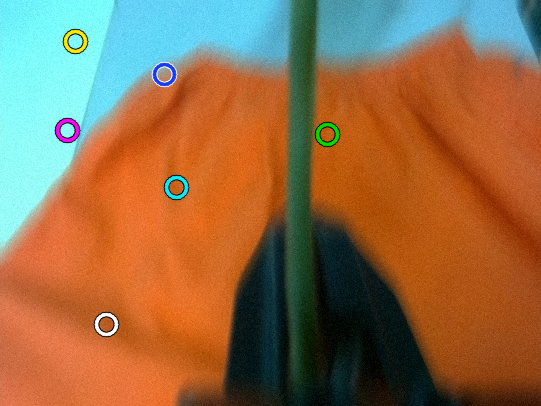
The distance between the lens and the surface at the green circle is 223 mm.
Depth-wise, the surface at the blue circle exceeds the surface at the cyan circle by 40 mm.
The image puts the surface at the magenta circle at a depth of 313 mm.
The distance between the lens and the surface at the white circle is 209 mm.
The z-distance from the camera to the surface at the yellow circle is 366 mm.
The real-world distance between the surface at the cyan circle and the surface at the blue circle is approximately 107 mm.
